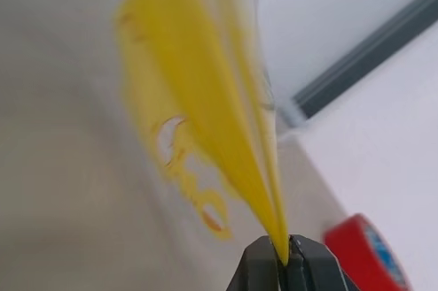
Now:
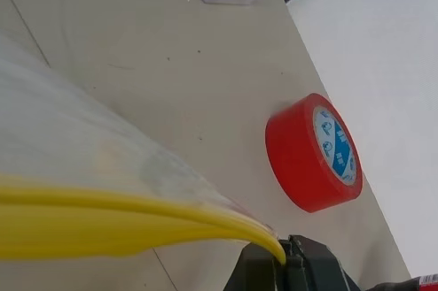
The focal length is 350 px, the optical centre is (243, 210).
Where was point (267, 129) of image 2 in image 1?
[325, 239]
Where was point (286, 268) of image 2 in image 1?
on the gripper
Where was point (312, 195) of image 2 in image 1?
out of view
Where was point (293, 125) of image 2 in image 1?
[348, 236]
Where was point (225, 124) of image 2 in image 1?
hidden
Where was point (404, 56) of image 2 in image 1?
[397, 172]
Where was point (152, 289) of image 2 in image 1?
out of view
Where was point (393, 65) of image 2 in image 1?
[388, 180]
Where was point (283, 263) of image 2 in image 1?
on the gripper
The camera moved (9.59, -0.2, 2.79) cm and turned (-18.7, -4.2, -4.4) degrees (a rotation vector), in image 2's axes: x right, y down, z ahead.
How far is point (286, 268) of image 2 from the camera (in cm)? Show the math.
In image 1: it moves with the camera, so can't triangulate
Depth by eye: about 7.3 cm
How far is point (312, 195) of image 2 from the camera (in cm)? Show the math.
In image 1: out of view, so can't triangulate
Depth by eye: about 33.7 cm
